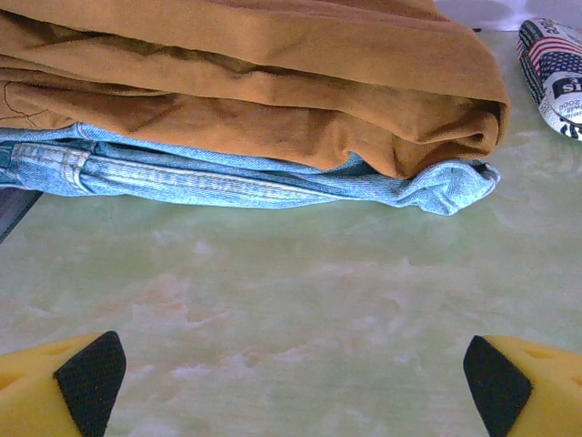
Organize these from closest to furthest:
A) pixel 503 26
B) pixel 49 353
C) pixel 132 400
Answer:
pixel 49 353 < pixel 132 400 < pixel 503 26

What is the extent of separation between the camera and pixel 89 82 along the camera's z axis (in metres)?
0.20

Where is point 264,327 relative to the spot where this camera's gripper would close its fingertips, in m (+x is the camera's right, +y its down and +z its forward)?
(-0.014, 0.024, 0.081)

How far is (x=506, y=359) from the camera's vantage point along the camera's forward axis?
0.08 metres

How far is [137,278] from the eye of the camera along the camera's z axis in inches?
7.88

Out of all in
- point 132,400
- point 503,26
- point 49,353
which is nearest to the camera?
point 49,353

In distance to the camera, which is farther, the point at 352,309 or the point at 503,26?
the point at 503,26

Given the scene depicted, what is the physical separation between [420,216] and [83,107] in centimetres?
20.2

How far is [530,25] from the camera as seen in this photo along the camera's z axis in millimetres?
307

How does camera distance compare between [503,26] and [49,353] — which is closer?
[49,353]

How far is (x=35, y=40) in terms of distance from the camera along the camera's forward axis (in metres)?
0.19

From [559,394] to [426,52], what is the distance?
0.16 m

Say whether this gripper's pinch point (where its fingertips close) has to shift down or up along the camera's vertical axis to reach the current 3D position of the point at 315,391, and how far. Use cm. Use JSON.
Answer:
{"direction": "down", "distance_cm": 4.5}

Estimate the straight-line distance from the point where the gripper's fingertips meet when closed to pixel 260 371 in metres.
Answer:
0.08

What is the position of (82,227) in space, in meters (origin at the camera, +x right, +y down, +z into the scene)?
(-0.135, 0.006, 0.229)

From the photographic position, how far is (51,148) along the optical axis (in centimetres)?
21.7

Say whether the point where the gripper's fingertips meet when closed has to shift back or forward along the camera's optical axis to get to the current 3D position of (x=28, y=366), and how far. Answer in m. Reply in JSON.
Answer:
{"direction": "back", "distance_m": 0.024}

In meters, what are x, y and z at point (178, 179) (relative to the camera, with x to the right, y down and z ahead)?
(-0.067, -0.023, 0.214)

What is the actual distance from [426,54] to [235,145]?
106 mm

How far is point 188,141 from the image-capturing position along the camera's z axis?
0.20 meters

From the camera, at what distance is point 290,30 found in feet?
0.56

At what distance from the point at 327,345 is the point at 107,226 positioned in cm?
15.8

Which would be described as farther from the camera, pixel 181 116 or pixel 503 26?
pixel 503 26

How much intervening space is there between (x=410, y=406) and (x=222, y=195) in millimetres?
148

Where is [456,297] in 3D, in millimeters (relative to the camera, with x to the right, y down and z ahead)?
(84, 40, 180)

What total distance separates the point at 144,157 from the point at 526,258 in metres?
0.23

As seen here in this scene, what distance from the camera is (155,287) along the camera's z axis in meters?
0.20
